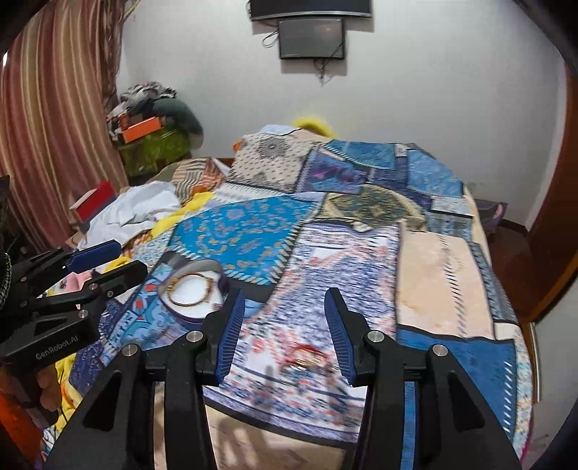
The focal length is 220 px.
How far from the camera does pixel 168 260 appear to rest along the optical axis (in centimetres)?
33.6

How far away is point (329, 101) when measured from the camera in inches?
47.29

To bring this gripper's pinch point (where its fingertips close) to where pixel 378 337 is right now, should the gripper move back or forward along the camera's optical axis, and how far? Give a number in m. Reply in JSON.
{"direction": "back", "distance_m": 0.056}

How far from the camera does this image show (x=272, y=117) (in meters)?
1.382

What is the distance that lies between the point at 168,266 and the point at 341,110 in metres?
1.369

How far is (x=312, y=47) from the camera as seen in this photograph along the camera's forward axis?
0.930 meters

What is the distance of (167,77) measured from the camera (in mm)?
1294

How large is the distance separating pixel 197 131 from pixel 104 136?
80.6 centimetres

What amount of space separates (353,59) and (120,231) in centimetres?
148.5

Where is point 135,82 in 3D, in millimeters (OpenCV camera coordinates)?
(-1362, -1458, 1349)

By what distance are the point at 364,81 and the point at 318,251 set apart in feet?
4.213

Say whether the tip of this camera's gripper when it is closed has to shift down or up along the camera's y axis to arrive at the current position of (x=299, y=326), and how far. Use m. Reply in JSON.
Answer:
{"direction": "down", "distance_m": 0.050}

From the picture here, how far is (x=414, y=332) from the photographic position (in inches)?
7.58

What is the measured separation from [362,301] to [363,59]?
140.4 cm

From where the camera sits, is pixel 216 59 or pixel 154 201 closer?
pixel 154 201

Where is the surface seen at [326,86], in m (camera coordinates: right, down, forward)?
(0.282, -0.951, 1.139)

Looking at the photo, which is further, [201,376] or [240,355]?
[240,355]

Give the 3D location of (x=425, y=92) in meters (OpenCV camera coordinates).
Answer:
(0.881, -0.903, 0.931)

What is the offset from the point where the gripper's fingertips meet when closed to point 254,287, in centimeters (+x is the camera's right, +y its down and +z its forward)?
(-3.8, 3.0, 17.5)

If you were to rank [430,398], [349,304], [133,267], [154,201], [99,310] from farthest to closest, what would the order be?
[154,201] → [349,304] → [133,267] → [99,310] → [430,398]

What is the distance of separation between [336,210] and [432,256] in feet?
0.727

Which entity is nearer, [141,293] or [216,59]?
[141,293]

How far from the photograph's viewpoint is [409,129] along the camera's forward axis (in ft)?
3.751

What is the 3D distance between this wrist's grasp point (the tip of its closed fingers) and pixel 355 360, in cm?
6.7

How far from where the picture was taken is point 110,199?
958 millimetres

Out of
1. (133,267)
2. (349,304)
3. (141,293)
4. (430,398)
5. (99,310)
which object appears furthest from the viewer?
(141,293)

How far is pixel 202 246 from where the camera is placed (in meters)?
0.357
